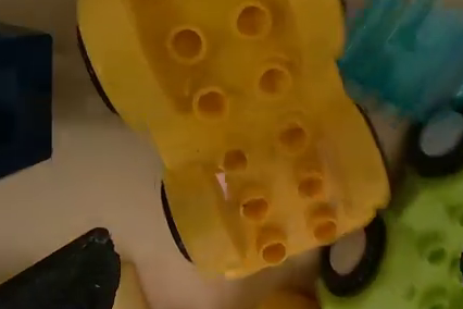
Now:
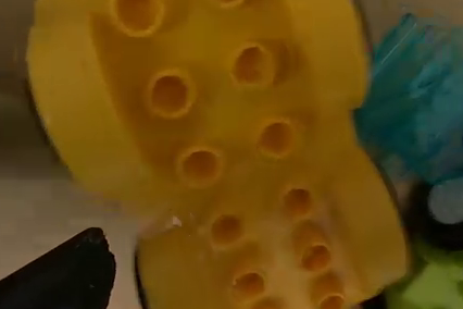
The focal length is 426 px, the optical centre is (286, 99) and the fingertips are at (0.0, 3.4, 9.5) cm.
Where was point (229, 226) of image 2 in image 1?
[237, 158]
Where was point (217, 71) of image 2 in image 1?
[224, 25]
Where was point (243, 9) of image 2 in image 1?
out of view
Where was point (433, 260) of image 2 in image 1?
[425, 188]
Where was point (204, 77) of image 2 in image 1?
[213, 31]
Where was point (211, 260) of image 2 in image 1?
[223, 187]
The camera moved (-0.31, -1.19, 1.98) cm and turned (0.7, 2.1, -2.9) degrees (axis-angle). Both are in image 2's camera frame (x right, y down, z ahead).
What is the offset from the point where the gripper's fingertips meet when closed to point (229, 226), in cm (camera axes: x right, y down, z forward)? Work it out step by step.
Match in image 1: (237, 158)
Lens distortion: small
Without the rotation = (237, 158) rotated by (-0.7, -2.1, 2.9) degrees = (218, 161)
Disparity in y = 161 − 226 = -65 px
Pixels from centre = 161 − 99 = 62 px
Depth = (focal length × move down − pixels from centre × move ahead) / disparity = (426 × (-1.19) − 62 × 1.98) / (-65) = (-506.94 − 122.76) / (-65) = -629.7 / (-65) = 9.7 cm
Right of the camera = (x − centre x) × depth / focal length = (229 − 286) × 9.7 / 426 = -1.3 cm
Down from the camera = (y − centre y) × depth / focal length = (226 − 99) × 9.7 / 426 = 2.9 cm
Offset = (right, down, depth) − fingertips = (-1.3, 2.9, 9.7) − (0.0, 3.4, 9.5) = (-1.3, -0.5, 0.2) cm
Is that point where the fingertips would close? yes
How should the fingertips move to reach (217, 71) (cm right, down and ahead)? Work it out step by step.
Match in image 1: (224, 25)
Lens distortion: small
Without the rotation = (224, 25) rotated by (-0.7, -2.1, 2.9) degrees = (212, 26)
Disparity in y = 26 − 71 = -45 px
Pixels from centre = 26 − 99 = -73 px
Depth = (focal length × move down − pixels from centre × move ahead) / disparity = (426 × (-1.19) − (-73) × 1.98) / (-45) = (-506.94 − (-144.54)) / (-45) = -362.4 / (-45) = 8.1 cm
Right of the camera = (x − centre x) × depth / focal length = (217 − 286) × 8.1 / 426 = -1.3 cm
Down from the camera = (y − centre y) × depth / focal length = (71 − 99) × 8.1 / 426 = -0.5 cm
Offset = (right, down, depth) − fingertips = (-1.3, -0.5, 8.1) − (0.0, 3.4, 9.5) = (-1.3, -3.9, -1.4) cm
Is that point where the fingertips would close? no
